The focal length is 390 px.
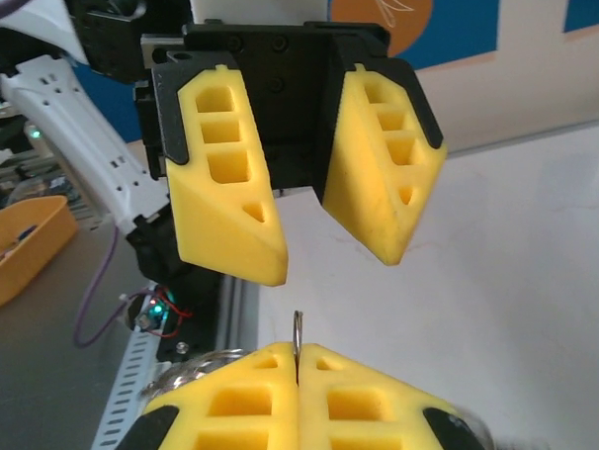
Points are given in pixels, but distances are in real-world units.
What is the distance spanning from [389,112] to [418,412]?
0.086 meters

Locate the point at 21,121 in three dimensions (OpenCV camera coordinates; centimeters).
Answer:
(-78.2, -29.2, 107.0)

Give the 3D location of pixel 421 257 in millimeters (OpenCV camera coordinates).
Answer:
(156, 42, 497)

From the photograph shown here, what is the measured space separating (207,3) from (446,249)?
0.437 metres

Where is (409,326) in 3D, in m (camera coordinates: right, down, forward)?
(0.119, 0.110, 0.420)

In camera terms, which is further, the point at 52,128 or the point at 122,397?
the point at 122,397

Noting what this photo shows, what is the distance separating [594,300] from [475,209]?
0.188 m

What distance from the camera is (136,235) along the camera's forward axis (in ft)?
1.378

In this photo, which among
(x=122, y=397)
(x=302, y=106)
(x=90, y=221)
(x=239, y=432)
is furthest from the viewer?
(x=90, y=221)

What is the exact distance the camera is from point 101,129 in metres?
0.408

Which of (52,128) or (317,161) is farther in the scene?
(52,128)

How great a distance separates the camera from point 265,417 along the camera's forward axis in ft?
0.202

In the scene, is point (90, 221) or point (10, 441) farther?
point (90, 221)

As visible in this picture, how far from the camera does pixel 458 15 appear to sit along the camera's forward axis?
623mm

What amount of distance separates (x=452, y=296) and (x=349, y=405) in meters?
0.404

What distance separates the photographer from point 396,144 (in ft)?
0.377

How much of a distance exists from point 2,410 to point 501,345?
1.843ft

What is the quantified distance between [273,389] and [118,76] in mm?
241

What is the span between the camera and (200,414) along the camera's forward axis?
62mm

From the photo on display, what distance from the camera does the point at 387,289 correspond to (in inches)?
18.42

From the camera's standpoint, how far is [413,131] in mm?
117

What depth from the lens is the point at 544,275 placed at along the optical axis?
1.419ft

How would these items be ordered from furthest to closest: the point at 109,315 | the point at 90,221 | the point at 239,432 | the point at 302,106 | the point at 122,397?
the point at 90,221 → the point at 109,315 → the point at 122,397 → the point at 302,106 → the point at 239,432
